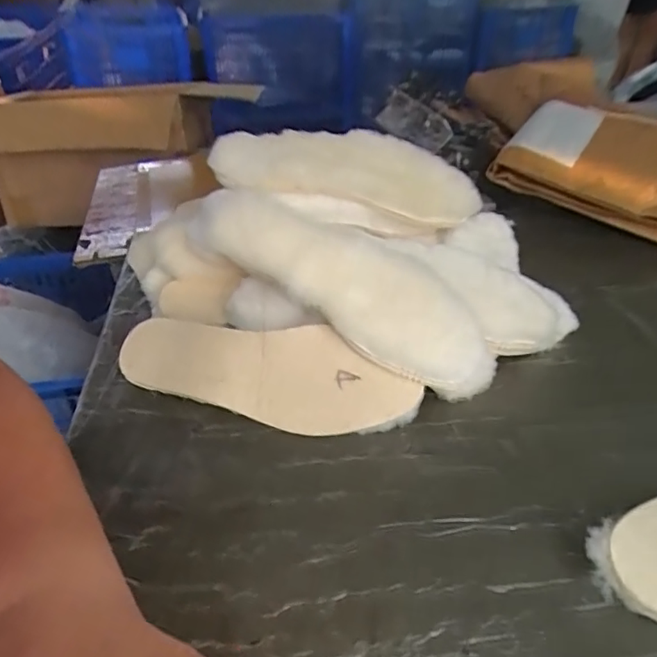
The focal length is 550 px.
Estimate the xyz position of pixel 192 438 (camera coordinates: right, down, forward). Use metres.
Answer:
(-0.108, 0.087, 0.435)

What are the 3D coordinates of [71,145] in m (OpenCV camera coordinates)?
(-0.519, -0.370, 1.108)

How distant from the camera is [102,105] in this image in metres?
1.135

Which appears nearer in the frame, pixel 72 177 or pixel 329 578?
pixel 329 578

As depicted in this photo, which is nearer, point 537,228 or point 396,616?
point 396,616

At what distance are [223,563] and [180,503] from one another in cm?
5.6

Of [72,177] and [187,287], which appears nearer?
[187,287]

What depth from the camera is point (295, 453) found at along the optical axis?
0.424 m

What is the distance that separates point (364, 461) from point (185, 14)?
2239 millimetres

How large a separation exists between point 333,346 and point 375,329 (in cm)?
3.8

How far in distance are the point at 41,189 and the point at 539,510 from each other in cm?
113.7

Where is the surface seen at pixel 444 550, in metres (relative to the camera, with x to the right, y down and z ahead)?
(0.076, 0.147, 0.362)

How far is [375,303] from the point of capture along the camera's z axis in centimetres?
43.0

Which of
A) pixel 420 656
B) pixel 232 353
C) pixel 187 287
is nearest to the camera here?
pixel 420 656

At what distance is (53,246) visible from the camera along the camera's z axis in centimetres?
119.5

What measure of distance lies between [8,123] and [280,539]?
115.4 centimetres

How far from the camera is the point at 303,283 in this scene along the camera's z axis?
0.452 metres

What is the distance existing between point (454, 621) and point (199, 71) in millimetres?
2276

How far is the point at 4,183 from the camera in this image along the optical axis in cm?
113.6

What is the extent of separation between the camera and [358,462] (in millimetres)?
419

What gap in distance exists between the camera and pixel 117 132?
3.565 feet

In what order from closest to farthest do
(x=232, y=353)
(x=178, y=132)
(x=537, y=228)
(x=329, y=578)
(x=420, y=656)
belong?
1. (x=420, y=656)
2. (x=329, y=578)
3. (x=232, y=353)
4. (x=537, y=228)
5. (x=178, y=132)

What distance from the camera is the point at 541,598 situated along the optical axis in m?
0.340
